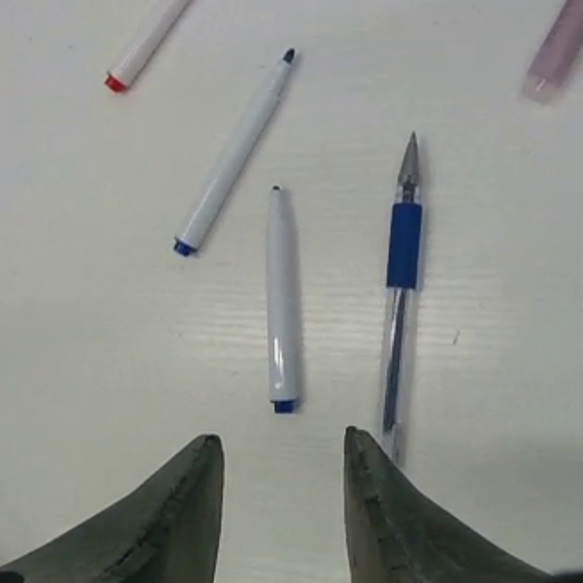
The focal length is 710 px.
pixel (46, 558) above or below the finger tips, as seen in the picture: below
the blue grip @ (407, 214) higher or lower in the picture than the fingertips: higher
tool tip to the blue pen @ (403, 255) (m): 0.114
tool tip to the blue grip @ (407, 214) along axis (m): 0.111
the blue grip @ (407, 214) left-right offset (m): 0.040 right
